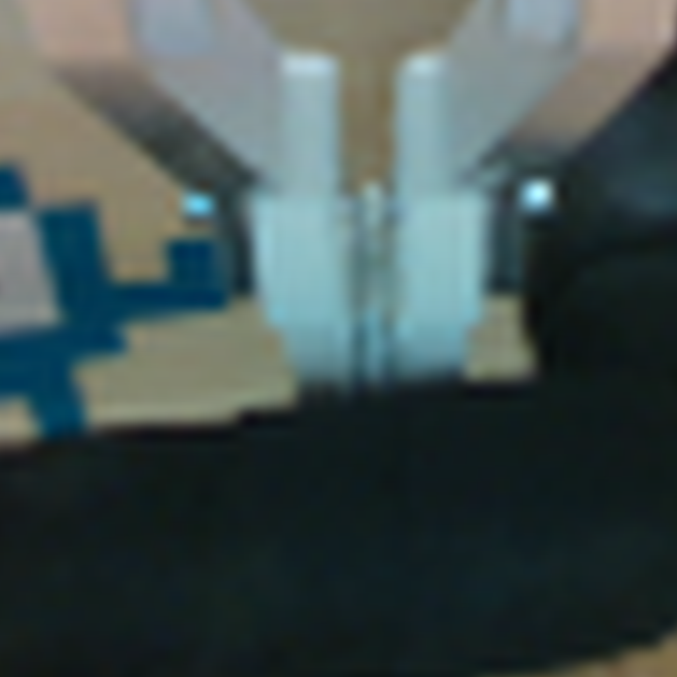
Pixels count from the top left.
**Can you measure the point at 345,557 to the point at 35,571? [centimetres] Round it.**
3 cm

**What depth does the camera see the point at 133,571 at?
[1] 92 cm
[2] 26 cm
[3] 14 cm
[4] 49 cm**
3

**What distance is the point at 641,669 from the camera at?
[1] 54 cm
[2] 31 cm**
2

**What distance is the point at 133,585 from the camera at?
[1] 20 cm
[2] 14 cm**
2

